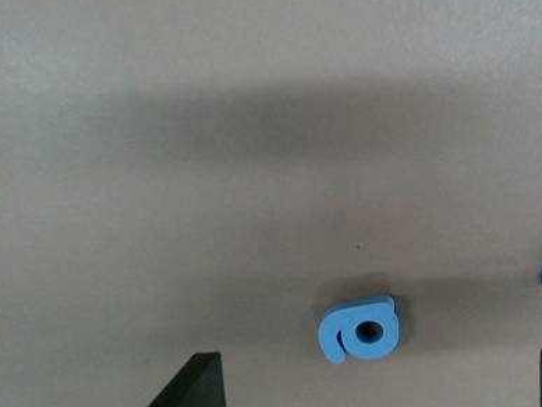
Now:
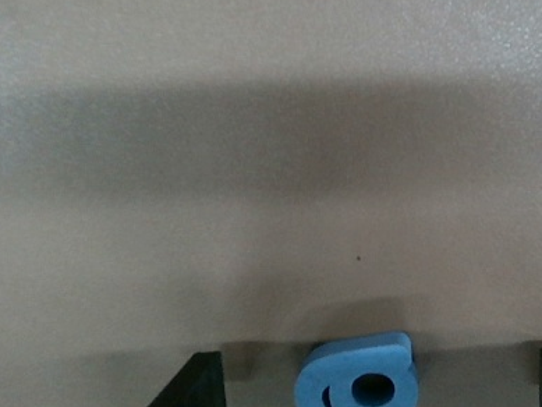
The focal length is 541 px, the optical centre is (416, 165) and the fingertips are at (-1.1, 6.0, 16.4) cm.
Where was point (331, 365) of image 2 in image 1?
[341, 316]
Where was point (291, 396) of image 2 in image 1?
[316, 337]
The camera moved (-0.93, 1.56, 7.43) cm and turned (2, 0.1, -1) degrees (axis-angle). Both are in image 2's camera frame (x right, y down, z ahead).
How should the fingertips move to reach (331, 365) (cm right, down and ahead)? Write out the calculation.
In image 1: (341, 316)
Lens distortion: small
Corrected for the turn = (341, 316) rotated by (-2, -0.1, 1) degrees = (336, 335)
Shift in y = 335 - 365 = -30 px
Pixels from centre = 335 - 165 = 170 px
Depth = (focal length * move down - pixels from centre * move ahead) / shift = (541 * 1.56 - 170 * 7.43) / (-30) = (843.96 - 1263.1) / (-30) = -419.14 / (-30) = 14.0 cm
Right of the camera = (x - centre x) * depth / focal length = (331 - 416) * 14.0 / 541 = -2.2 cm
Down from the camera = (y - centre y) * depth / focal length = (365 - 165) * 14.0 / 541 = 5.2 cm
From the fingertips = (right, down, depth) - fingertips = (-2.2, 5.2, 14.0) - (-1.1, 6.0, 16.4) = (-1.1, -0.8, -2.4) cm
Between the fingers? maybe
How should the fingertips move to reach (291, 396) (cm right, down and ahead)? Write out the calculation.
In image 1: (316, 337)
Lens distortion: small
Corrected for the turn = (316, 337) rotated by (-2, -0.1, 1) degrees = (311, 356)
Shift in y = 356 - 396 = -40 px
Pixels from centre = 356 - 165 = 191 px
Depth = (focal length * move down - pixels from centre * move ahead) / shift = (541 * 1.56 - 191 * 7.43) / (-40) = (843.96 - 1419.13) / (-40) = -575.17 / (-40) = 14.4 cm
Right of the camera = (x - centre x) * depth / focal length = (291 - 416) * 14.4 / 541 = -3.3 cm
Down from the camera = (y - centre y) * depth / focal length = (396 - 165) * 14.4 / 541 = 6.1 cm
From the fingertips = (right, down, depth) - fingertips = (-3.3, 6.1, 14.4) - (-1.1, 6.0, 16.4) = (-2.2, 0.1, -2.0) cm
Between the fingers? maybe
